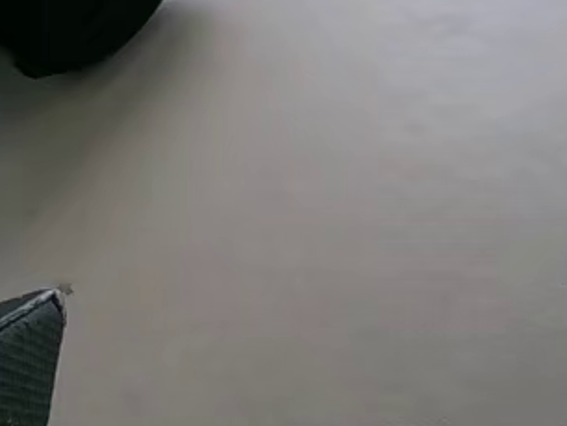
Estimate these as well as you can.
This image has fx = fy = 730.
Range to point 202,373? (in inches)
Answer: Around 6.7 inches.
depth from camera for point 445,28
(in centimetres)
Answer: I'd estimate 22.5 centimetres.
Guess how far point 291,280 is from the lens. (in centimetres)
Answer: About 18.2 centimetres.
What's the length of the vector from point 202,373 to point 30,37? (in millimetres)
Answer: It's about 128 millimetres.
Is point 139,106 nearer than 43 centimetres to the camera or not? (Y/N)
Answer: Y
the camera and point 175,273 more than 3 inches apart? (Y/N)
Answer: Y
